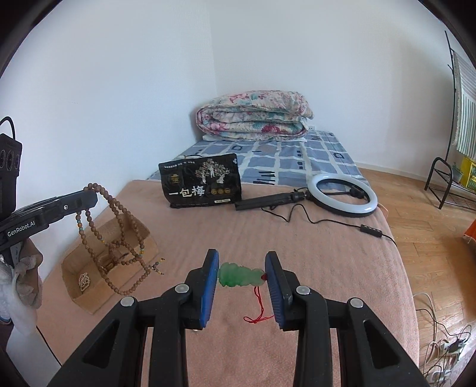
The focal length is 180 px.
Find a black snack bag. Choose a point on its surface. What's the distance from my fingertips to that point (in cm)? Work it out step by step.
Where the fingertips would meet: pixel (240, 257), depth ~ 12.9 cm
Black snack bag: pixel (200, 182), depth ~ 52.6 cm
Forward = object depth - fingertip depth = 52.6 - 12.9 = 39.7 cm
Right of the fingertips ~ -11.3 cm
Down from the fingertips ~ -10.9 cm
Total distance = sqrt(forward**2 + right**2 + down**2) = sqrt(39.7**2 + (-11.3)**2 + (-10.9)**2) = 42.7 cm
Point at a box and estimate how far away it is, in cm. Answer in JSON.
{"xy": [95, 294], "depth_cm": 25.9}
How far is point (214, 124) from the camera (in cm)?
111.6
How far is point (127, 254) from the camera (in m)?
0.39
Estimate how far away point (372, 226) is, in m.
0.42
